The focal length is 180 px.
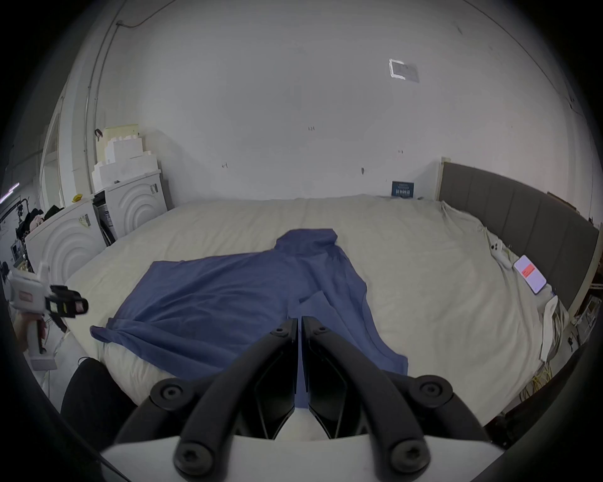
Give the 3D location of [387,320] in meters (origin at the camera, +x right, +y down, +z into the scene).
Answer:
(0.167, 0.154, 0.302)

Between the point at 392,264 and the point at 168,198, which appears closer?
the point at 392,264

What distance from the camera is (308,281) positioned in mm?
406

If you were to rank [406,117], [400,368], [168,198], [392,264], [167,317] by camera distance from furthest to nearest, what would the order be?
[168,198] → [406,117] → [392,264] → [167,317] → [400,368]

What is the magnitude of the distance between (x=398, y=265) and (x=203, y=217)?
0.935 m

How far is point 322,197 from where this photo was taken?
121.2 cm

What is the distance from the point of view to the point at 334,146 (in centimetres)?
104.8

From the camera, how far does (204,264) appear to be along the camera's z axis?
480mm

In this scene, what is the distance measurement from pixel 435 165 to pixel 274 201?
1188mm

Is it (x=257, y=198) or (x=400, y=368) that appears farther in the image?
(x=257, y=198)

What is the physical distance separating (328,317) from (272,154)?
1115mm

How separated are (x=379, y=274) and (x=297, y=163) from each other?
0.954 meters

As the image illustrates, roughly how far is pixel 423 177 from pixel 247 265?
4.245 feet

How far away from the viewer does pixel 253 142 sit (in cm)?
107.8

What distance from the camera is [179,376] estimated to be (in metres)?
0.190

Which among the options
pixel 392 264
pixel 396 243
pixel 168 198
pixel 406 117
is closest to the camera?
pixel 392 264

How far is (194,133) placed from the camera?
3.474 ft

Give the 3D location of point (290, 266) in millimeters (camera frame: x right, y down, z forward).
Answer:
(-28, 66, 459)

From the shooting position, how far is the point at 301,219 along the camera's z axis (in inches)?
30.16

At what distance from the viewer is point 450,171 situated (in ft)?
2.747

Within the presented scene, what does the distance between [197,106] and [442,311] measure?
1.748m

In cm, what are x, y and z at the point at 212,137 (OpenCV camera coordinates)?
(-65.9, -77.1, 107.1)
